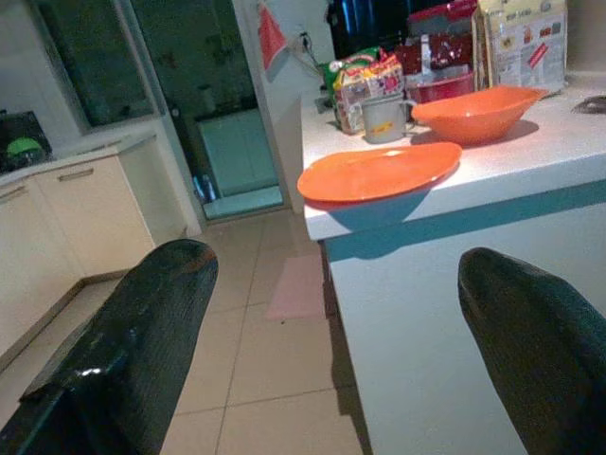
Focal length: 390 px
1. Find the distance between the point at (397, 43) and the carton at (520, 44). A rough figure will do.
292 mm
2. camera to the carton at (520, 44) longer than camera to the point at (397, 43)? Reply YES or NO.
NO
3. What's the depth of the point at (458, 16) in this frame? A rough figure will do.
821 mm
4. Which one is less deep in the scene, the point at (437, 79) or the point at (383, 359)?
The point at (383, 359)
